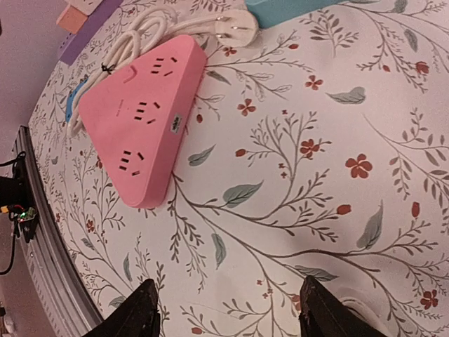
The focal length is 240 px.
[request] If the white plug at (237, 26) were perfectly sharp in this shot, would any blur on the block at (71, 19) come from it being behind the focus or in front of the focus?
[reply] Behind the focus
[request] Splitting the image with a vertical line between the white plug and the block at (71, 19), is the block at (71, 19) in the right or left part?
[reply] Left
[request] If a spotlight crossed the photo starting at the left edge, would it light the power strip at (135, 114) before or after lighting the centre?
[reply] Before
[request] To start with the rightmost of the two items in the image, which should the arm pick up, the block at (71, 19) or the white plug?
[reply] The white plug
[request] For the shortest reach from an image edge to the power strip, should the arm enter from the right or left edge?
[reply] Left
